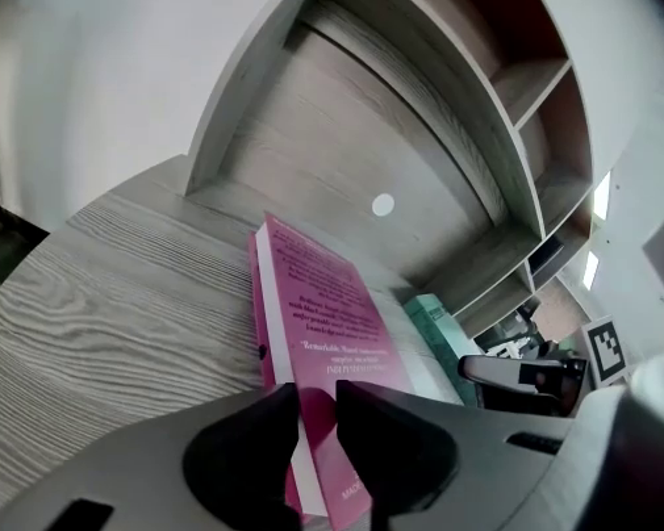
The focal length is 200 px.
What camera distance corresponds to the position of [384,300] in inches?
14.12

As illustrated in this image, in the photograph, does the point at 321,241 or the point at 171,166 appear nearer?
the point at 171,166

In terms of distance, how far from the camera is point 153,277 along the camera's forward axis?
0.120 metres

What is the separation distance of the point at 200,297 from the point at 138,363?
69 mm

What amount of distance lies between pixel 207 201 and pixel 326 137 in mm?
217

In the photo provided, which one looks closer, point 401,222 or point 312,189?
point 312,189

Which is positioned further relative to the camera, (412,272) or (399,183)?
(412,272)

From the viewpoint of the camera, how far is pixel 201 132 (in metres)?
0.170

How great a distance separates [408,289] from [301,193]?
347mm

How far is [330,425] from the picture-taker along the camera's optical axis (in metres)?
0.094

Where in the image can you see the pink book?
(330, 310)

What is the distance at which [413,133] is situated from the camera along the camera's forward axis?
317mm

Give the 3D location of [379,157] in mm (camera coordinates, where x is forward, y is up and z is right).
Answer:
(341, 198, 87)

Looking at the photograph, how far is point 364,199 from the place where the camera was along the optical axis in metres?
0.391

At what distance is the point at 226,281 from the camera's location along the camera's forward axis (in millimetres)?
167

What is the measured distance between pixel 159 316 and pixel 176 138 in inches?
13.14

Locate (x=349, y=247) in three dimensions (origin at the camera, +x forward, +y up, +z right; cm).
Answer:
(43.4, 3.9, 3.7)

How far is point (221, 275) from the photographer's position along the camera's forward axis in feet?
0.551
